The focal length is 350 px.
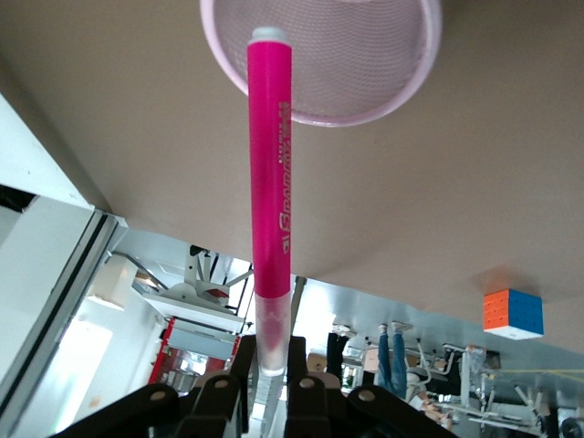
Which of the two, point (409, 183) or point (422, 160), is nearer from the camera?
point (422, 160)

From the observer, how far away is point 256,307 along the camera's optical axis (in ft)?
0.452

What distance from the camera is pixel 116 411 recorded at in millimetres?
101

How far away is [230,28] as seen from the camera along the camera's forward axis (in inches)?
5.79

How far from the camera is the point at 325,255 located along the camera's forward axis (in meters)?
0.627

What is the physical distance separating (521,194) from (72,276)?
748mm

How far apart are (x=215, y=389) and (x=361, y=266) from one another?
539 mm

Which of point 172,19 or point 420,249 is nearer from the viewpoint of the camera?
point 172,19

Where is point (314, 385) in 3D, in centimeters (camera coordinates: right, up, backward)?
(0.6, -5.4, -11.6)

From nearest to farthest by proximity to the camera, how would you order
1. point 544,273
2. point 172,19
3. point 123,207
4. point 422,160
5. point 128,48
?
point 172,19, point 128,48, point 422,160, point 544,273, point 123,207

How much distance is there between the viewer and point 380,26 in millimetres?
182

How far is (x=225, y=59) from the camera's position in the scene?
0.494ft

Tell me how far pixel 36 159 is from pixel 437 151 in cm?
57.1

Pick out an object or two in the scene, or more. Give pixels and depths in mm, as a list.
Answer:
- pink marker (271, 182): 118 mm
- pink cup (365, 87): 178 mm

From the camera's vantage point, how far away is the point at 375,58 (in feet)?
0.589

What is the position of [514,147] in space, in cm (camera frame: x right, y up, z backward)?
(17.7, 6.1, -28.3)

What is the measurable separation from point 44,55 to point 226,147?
0.180 m

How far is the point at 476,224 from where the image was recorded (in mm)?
405
